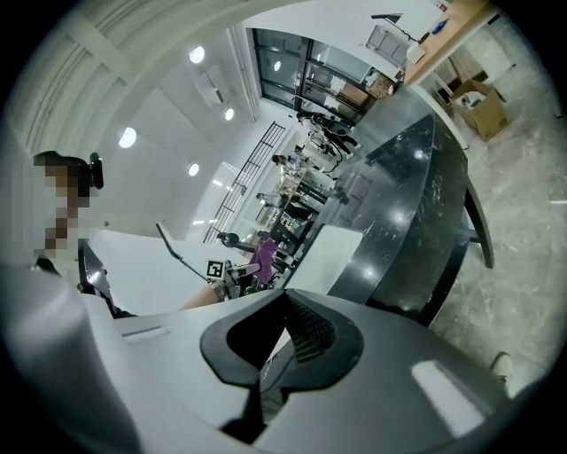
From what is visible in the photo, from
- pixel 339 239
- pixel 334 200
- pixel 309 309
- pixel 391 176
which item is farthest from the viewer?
pixel 334 200

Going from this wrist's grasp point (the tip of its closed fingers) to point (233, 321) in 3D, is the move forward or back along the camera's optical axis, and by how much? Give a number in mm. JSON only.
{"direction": "back", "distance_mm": 51}

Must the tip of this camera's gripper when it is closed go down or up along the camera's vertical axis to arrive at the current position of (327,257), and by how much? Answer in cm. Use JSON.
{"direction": "down", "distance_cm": 3.7}

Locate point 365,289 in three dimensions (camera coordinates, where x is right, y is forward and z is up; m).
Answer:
(0.112, 0.161, -0.092)

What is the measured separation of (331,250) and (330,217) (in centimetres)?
16.4

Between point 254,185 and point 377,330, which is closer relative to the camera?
point 377,330

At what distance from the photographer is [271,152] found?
18.889ft

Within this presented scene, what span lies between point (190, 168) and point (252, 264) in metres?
5.819

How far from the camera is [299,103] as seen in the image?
4.235 metres

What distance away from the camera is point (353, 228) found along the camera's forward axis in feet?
0.937

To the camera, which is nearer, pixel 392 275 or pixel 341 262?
pixel 392 275

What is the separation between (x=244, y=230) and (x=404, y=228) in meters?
6.312

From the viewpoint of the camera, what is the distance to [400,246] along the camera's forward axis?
14.1 centimetres

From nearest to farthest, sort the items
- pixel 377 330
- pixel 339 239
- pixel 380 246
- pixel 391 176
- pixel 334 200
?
pixel 377 330
pixel 380 246
pixel 391 176
pixel 339 239
pixel 334 200

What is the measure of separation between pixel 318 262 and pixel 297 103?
6261mm

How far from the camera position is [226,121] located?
444.5 cm

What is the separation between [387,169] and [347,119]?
17.780ft

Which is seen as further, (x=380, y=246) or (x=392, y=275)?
(x=380, y=246)

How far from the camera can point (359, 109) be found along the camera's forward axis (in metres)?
3.168

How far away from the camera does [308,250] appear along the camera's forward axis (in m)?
0.539

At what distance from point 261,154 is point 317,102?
10.584ft

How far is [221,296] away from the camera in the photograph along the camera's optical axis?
39.6 centimetres

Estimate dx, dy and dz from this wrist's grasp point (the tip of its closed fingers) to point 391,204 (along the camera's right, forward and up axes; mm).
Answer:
(187, 88, 87)

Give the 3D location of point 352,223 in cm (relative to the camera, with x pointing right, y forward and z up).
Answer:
(16.0, 30.4, 0.1)

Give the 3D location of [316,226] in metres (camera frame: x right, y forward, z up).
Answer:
(0.134, 0.573, -0.011)

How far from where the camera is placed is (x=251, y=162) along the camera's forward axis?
580.2 centimetres

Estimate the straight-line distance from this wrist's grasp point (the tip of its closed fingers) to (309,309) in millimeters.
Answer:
41
